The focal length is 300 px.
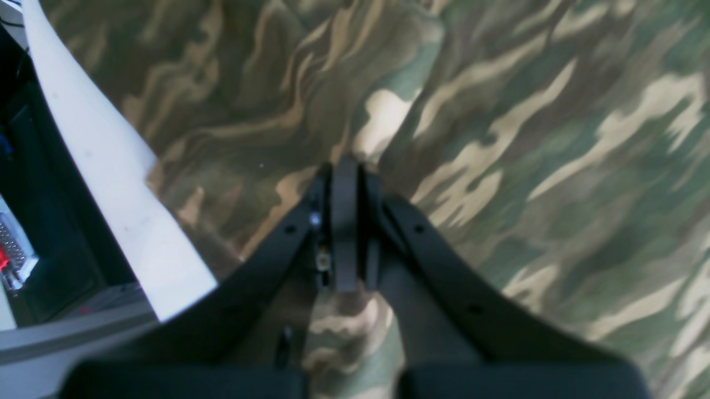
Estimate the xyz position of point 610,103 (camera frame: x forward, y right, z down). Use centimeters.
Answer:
(16.7, 14.2, -5.4)

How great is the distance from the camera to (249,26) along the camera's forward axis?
190 millimetres

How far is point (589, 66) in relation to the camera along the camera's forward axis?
171 millimetres

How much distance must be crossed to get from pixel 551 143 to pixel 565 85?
0.116 ft

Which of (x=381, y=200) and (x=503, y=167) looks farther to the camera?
(x=503, y=167)

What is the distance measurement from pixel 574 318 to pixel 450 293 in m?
0.138

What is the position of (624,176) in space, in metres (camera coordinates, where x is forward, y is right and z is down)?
(0.163, 0.146, -0.013)

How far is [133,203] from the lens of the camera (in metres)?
0.200

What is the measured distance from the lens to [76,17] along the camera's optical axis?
0.211 meters

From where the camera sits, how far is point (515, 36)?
177 millimetres

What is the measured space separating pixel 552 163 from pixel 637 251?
0.203ft

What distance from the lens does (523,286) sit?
16.2 cm

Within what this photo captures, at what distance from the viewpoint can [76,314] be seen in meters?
0.507

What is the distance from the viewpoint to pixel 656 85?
16.5 centimetres

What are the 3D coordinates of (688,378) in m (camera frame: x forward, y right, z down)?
(0.154, 0.174, 0.094)

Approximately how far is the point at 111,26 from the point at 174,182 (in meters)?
0.124

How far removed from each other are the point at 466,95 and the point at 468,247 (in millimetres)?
88

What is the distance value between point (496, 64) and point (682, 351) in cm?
18.3

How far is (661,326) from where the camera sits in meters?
0.153

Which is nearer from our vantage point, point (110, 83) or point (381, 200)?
point (381, 200)
